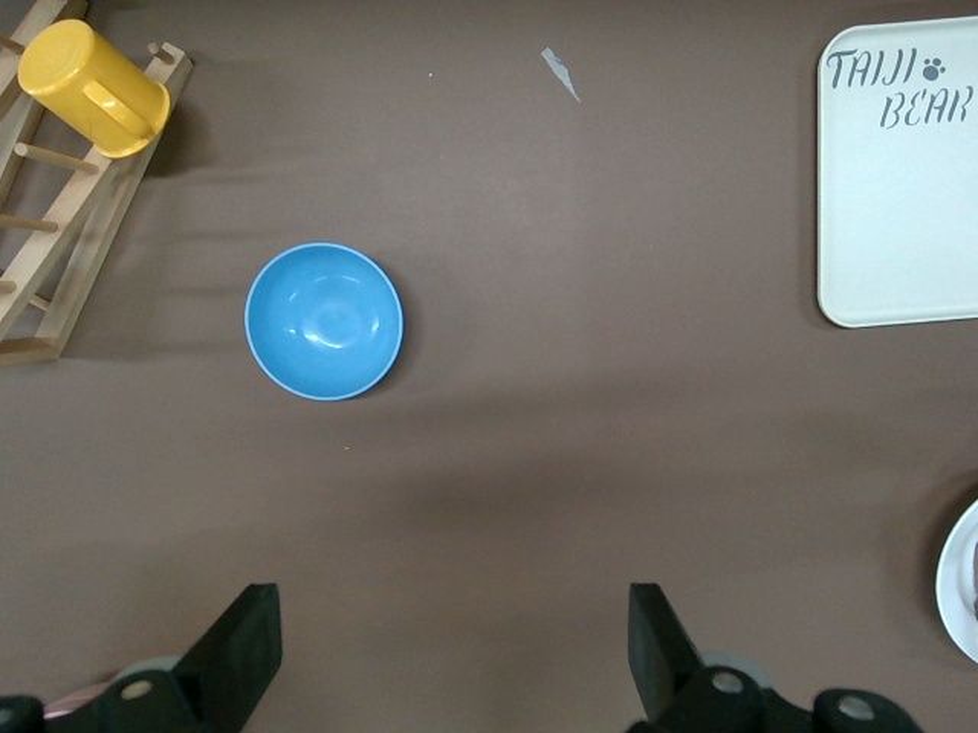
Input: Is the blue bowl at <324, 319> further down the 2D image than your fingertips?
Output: no
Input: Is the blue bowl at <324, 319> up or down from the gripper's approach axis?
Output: up
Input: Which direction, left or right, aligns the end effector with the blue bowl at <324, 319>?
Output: left
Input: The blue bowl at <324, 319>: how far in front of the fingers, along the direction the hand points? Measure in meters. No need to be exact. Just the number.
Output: 0.39
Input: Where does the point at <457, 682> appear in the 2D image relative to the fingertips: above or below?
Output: below
